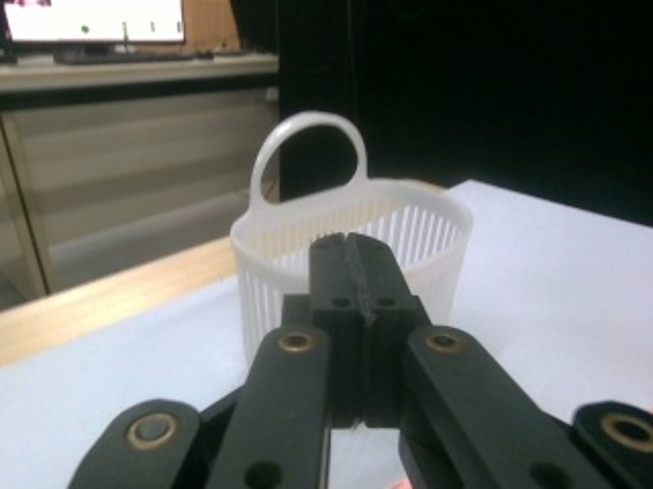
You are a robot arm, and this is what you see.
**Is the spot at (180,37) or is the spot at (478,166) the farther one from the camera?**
The spot at (180,37).

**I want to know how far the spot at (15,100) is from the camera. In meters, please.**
0.78 metres.

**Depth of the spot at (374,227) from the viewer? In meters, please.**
0.30 metres.

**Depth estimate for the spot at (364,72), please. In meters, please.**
1.43 metres.

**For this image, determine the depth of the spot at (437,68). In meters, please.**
1.36 metres.

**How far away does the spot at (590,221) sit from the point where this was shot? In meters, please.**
0.50 metres.

